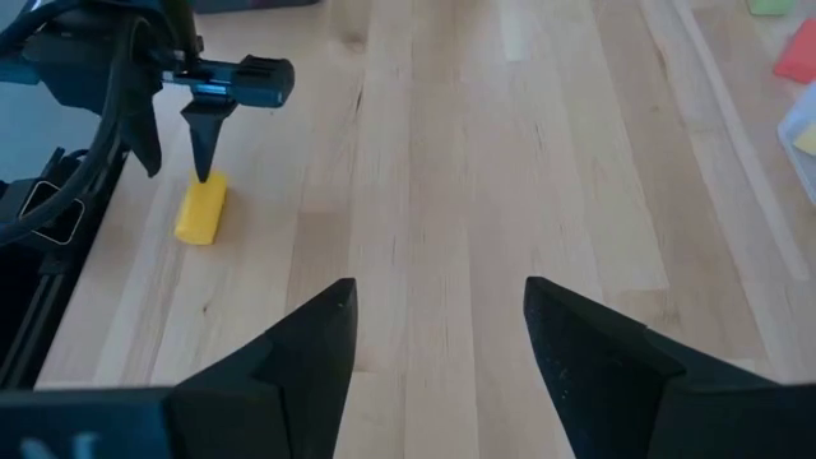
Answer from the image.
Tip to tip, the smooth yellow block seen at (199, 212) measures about 6.1cm.
